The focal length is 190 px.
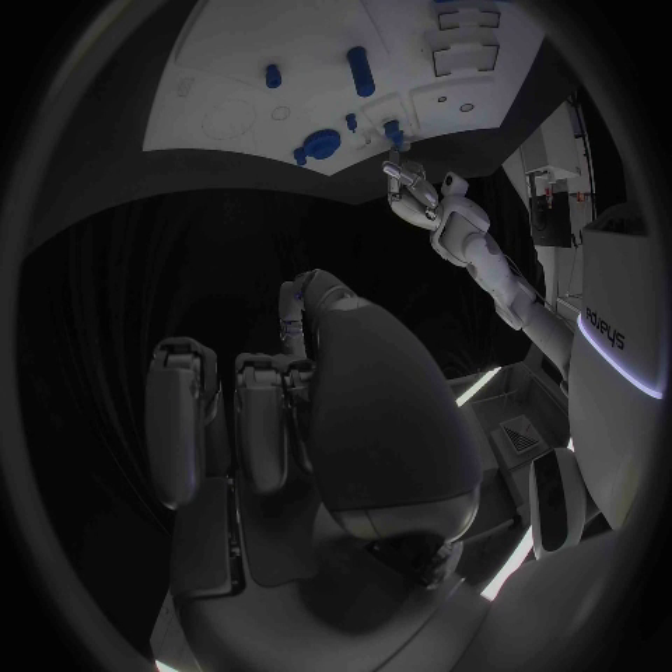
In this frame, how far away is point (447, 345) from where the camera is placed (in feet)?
4.096

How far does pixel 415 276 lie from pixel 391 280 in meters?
0.158

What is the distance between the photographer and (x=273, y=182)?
1.147 ft

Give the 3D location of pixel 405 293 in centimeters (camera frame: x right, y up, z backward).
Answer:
(47.2, 20.9, -113.7)

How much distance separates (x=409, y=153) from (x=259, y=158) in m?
0.326

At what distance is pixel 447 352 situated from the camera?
50.02 inches

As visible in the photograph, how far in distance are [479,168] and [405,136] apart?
15.65 inches

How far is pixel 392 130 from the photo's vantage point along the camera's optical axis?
20.9 cm

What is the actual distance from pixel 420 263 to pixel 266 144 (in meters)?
1.069

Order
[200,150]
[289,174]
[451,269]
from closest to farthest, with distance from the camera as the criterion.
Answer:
[200,150] < [289,174] < [451,269]

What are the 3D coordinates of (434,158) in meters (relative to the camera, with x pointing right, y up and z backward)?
(0.267, 0.364, -0.362)

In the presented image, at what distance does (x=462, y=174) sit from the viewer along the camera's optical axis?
1.558 feet

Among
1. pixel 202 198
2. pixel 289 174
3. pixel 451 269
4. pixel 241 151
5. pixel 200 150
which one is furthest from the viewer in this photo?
pixel 451 269

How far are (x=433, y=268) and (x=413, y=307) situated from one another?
243 mm

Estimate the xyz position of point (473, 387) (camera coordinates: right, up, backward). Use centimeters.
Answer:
(159.9, -47.8, -172.3)

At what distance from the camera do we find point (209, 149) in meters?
0.168

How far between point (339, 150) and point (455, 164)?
1.255 ft

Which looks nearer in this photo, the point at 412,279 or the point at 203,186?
the point at 203,186

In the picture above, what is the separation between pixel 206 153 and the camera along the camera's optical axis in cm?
17.2

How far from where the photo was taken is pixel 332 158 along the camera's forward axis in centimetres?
31.5

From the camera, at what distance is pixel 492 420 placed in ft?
7.055

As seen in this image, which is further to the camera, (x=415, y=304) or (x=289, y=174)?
(x=415, y=304)

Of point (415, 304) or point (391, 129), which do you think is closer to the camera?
point (391, 129)
